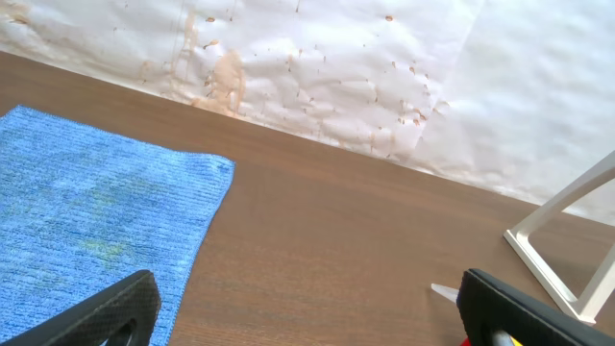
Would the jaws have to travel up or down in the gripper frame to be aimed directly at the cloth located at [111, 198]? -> down
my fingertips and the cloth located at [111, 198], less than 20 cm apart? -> no
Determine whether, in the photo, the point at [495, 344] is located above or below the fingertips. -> below
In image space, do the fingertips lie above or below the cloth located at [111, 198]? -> below
